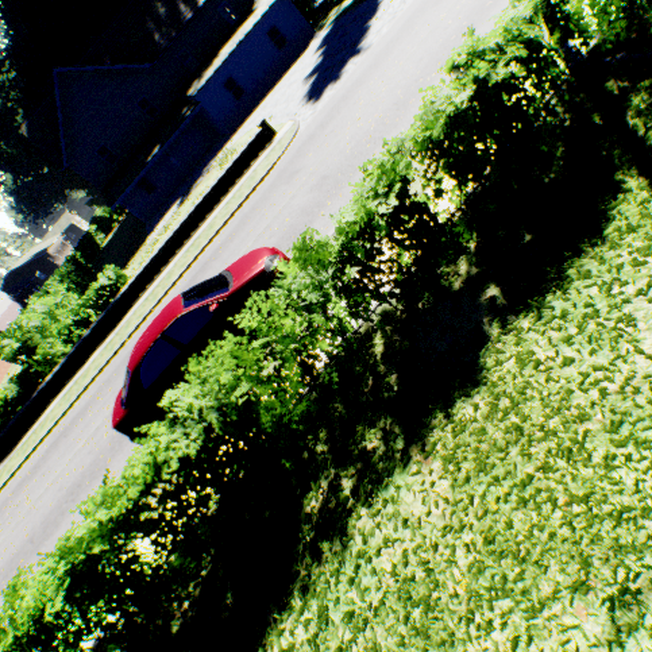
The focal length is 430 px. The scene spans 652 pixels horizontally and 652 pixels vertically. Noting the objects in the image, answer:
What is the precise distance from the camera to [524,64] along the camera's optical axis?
518 cm

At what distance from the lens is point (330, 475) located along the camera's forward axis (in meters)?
5.63

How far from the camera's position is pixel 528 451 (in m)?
3.95

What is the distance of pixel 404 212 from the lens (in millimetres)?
5367

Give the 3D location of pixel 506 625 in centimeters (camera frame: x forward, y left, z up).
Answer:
(333, -138, -226)

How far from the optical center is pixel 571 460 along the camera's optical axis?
361 centimetres

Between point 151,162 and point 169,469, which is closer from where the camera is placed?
point 169,469

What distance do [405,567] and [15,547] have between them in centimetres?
1314

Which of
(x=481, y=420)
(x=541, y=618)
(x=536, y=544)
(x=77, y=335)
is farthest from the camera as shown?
(x=77, y=335)

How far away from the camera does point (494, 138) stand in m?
5.30

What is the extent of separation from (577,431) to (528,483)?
2.07 feet

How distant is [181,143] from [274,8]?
41.9 ft

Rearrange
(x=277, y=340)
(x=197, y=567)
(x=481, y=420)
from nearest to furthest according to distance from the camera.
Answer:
(x=481, y=420) → (x=277, y=340) → (x=197, y=567)

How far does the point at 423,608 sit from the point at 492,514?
1013 mm

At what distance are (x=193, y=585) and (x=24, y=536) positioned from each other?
376 inches

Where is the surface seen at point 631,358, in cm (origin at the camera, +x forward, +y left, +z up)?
(377, -275, -28)

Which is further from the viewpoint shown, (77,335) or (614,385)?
(77,335)

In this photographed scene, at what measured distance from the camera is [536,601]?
331cm

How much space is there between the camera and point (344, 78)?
17.2 metres

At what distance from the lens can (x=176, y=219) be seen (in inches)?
1049

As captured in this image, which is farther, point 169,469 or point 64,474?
point 64,474

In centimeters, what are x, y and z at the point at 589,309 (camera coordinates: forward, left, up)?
(430, -271, 18)

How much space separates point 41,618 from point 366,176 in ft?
22.1
